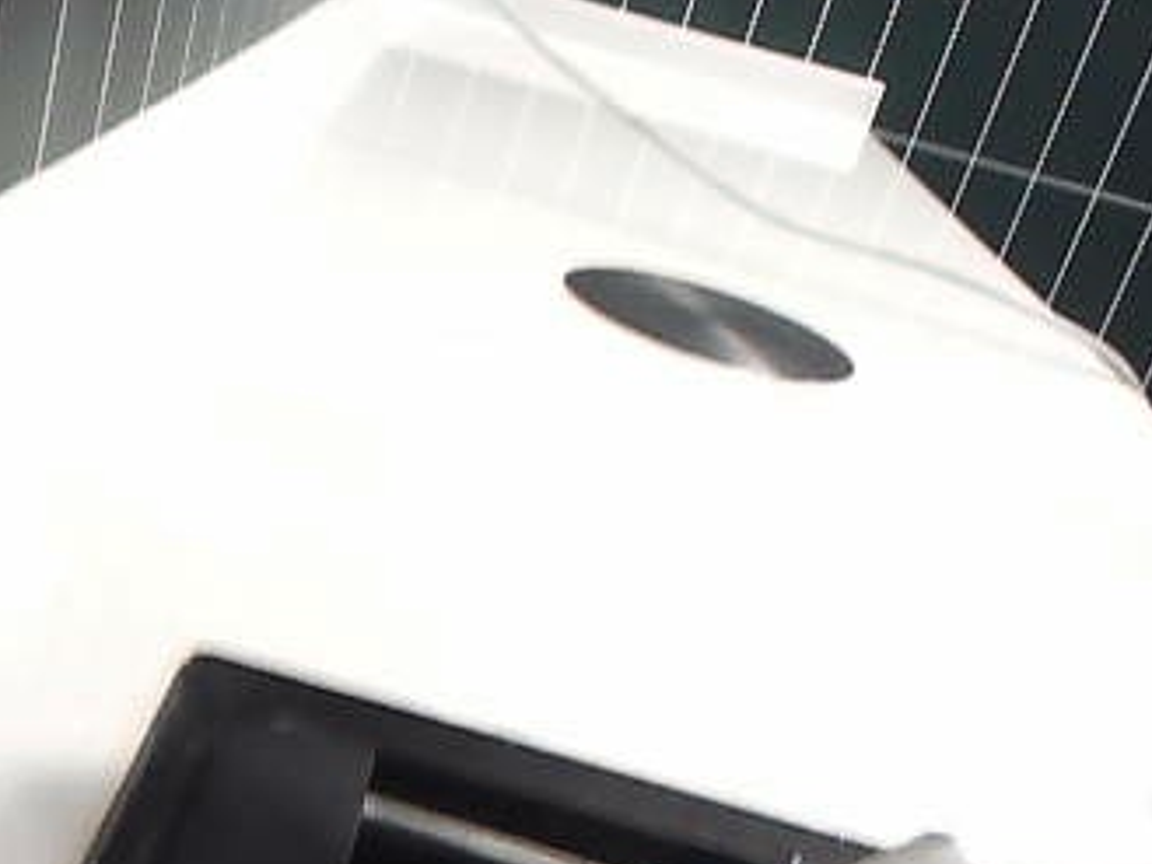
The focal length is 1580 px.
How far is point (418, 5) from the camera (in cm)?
180.3
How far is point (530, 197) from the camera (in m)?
1.07
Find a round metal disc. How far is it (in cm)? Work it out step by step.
Location: (681, 316)
Edges: (567, 276), (849, 370)
Size in the image = √((849 − 567)² + (370 − 276)²) = 297 px
Real size ≈ 16.4 cm
Distance from the camera = focal length × real size ÷ size in the image = 1580 × 16.4 ÷ 297 = 87.2 cm
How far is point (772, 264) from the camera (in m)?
1.08
